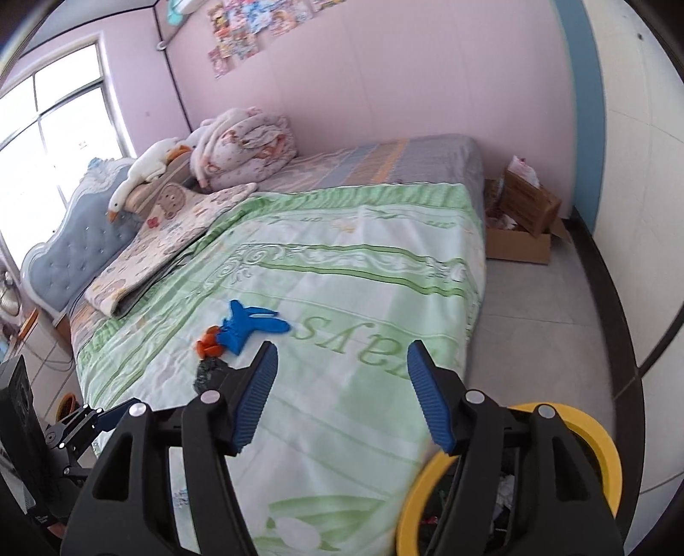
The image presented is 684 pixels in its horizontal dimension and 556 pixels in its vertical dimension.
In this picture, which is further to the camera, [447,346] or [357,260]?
[357,260]

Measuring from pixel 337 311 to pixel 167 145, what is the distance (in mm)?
1962

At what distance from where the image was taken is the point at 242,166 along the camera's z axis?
1383mm

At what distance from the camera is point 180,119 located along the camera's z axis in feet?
5.996

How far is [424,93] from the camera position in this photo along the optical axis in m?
1.138

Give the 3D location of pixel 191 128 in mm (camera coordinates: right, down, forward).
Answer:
(-1505, -1471, 1959)

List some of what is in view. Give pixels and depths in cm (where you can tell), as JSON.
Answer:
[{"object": "glove", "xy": [246, 325], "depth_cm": 41.6}, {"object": "bin", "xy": [599, 441]}]

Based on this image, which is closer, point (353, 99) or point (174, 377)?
point (174, 377)

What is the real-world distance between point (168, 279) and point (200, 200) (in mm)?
838

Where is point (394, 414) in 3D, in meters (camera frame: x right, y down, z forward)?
(0.058, 0.160, 0.274)

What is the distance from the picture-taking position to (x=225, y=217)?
979 mm

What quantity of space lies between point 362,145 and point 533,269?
1.230 metres

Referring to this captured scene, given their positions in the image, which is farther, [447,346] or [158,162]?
[158,162]

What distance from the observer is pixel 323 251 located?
1.932 ft

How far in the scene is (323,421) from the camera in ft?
0.914

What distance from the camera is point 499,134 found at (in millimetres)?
1100

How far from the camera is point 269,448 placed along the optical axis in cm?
25.5

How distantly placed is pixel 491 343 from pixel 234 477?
94.0 cm
